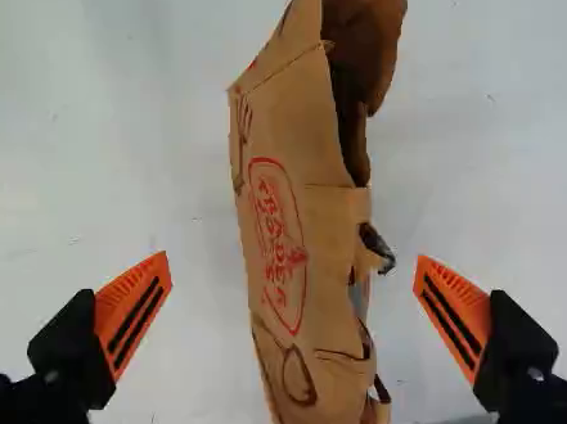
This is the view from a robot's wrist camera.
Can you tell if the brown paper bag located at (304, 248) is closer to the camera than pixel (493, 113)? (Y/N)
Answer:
Y
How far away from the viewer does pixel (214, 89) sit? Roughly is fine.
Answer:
It's roughly 46 centimeters from the lens.
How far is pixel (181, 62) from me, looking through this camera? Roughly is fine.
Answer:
Looks like 45 centimeters.
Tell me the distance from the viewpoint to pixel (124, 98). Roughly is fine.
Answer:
Roughly 47 centimeters from the viewpoint.
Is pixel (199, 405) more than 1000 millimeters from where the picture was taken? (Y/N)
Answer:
N
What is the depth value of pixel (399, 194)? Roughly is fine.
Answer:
Maybe 47 centimeters.
